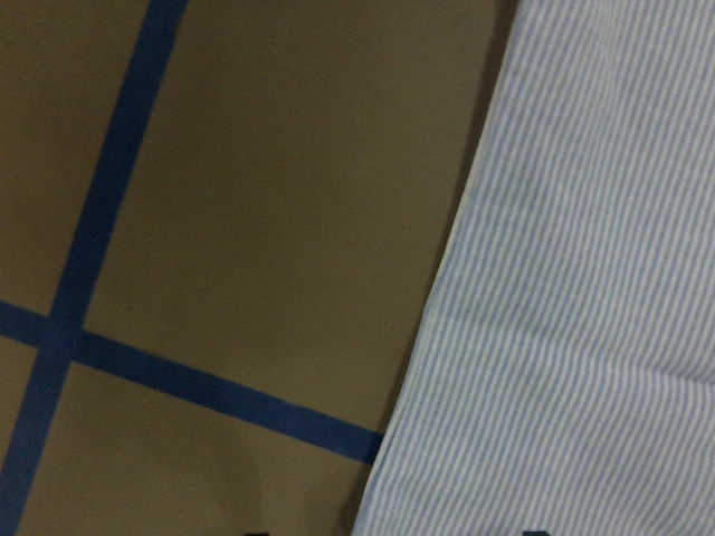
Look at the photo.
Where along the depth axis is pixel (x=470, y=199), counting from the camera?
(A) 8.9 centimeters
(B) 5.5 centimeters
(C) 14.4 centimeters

(C) 14.4 centimeters

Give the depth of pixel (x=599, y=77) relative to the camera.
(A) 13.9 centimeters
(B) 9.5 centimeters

(A) 13.9 centimeters

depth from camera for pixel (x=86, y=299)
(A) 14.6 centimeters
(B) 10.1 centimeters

(A) 14.6 centimeters

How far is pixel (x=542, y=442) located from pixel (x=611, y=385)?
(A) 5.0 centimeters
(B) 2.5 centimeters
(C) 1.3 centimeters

(B) 2.5 centimeters

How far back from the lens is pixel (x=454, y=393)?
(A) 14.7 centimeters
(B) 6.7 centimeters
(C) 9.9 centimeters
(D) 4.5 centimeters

(A) 14.7 centimeters

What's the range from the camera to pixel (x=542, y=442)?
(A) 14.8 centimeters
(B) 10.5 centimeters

(A) 14.8 centimeters

